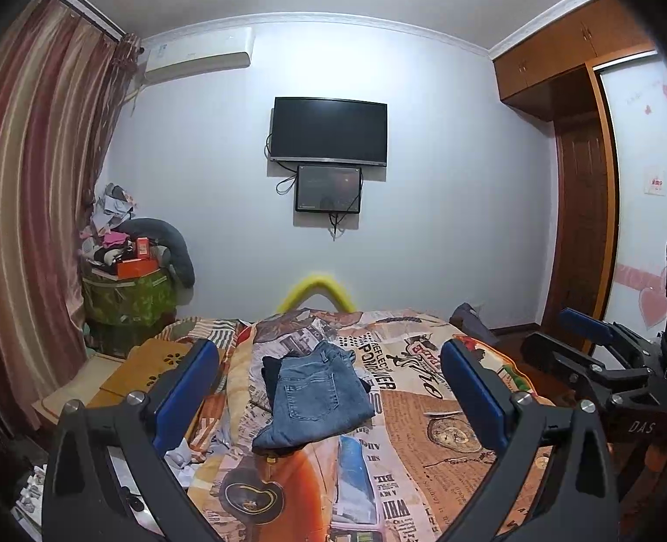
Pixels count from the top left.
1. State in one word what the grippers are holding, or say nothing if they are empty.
Nothing
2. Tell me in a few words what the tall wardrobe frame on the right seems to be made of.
Brown wood
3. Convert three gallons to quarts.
Three gallons is equal to 12 quarts.
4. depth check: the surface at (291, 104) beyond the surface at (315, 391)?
yes
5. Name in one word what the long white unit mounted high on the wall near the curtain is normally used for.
Cooling
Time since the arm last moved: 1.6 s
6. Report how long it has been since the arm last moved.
It has been 1.6 s since the arm last moved.
